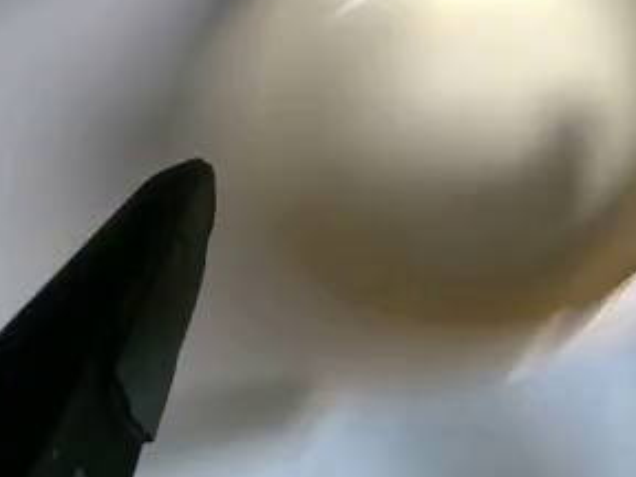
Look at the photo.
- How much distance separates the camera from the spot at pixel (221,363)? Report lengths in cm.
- The camera is 27 cm from the spot at pixel (221,363).
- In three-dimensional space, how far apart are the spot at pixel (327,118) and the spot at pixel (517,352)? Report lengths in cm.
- My estimate is 10 cm.
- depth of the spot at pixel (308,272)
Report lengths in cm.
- The depth is 26 cm.
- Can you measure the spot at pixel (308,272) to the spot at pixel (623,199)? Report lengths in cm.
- Close to 11 cm.
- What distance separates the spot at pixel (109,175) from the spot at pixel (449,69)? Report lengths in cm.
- 14 cm
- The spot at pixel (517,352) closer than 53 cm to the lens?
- yep
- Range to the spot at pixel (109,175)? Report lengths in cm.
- Estimated at 29 cm.
